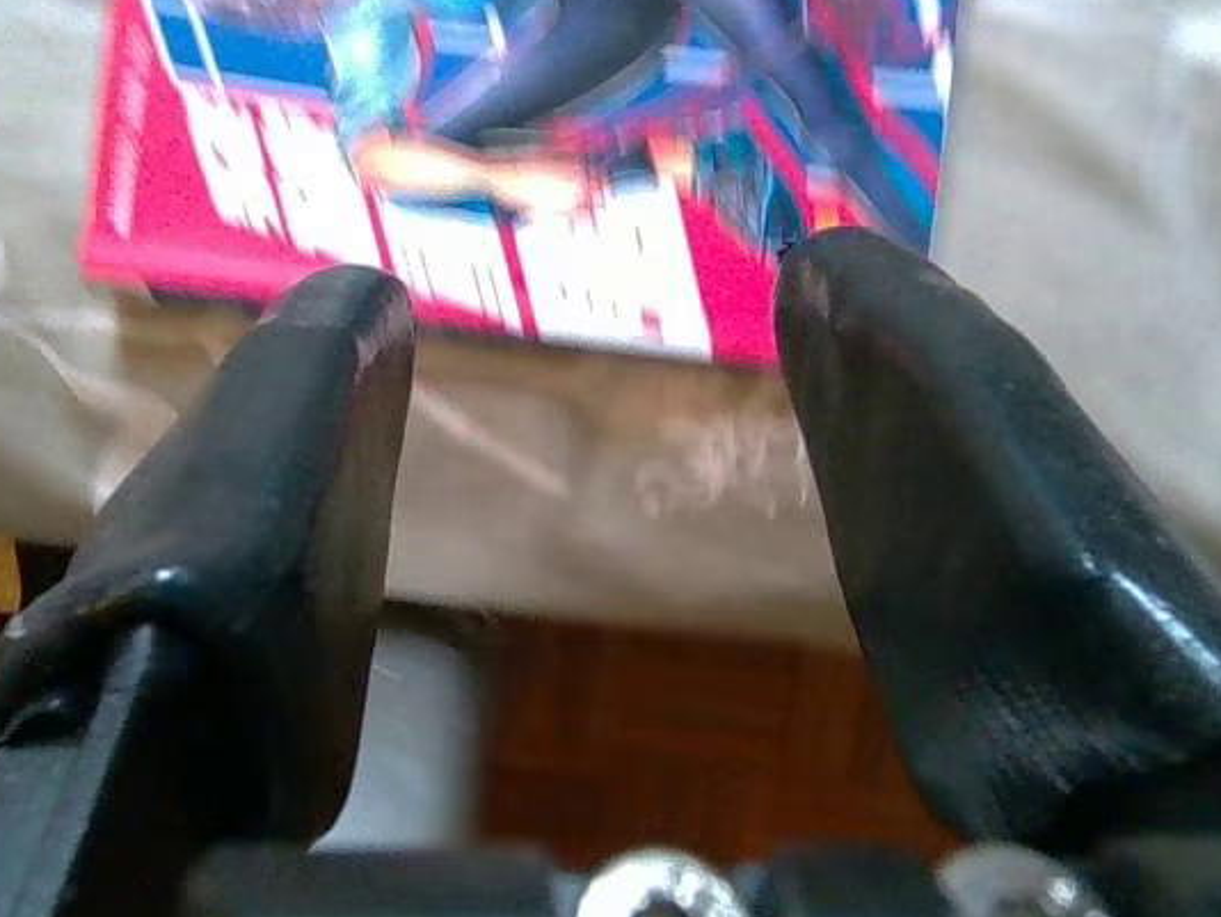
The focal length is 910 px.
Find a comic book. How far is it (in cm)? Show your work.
Position in the image: (556, 90)
Edges: (110, 30), (942, 121)
Size in the image = sqrt((942 - 110)**2 + (121 - 30)**2) = 837 px
True size ~ 21.3 cm
Distance = focal length * true size / size in the image = 910 * 21.3 / 837 = 23.2 cm
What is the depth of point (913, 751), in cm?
7.1
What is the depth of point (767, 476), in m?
0.256
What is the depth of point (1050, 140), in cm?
25.2
